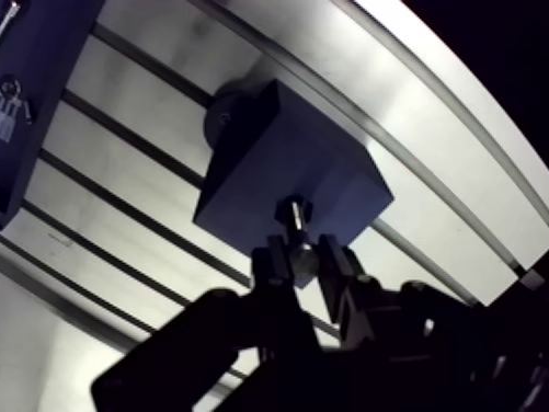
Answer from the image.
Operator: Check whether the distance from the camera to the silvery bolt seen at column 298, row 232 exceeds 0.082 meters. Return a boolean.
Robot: True
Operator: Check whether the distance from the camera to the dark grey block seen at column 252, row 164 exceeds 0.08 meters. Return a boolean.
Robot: True
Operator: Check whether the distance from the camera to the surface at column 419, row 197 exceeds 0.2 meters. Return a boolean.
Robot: True
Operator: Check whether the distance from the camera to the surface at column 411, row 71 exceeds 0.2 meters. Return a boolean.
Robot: True
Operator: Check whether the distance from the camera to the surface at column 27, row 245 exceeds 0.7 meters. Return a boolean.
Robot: False
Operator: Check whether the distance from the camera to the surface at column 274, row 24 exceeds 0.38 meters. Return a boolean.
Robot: False
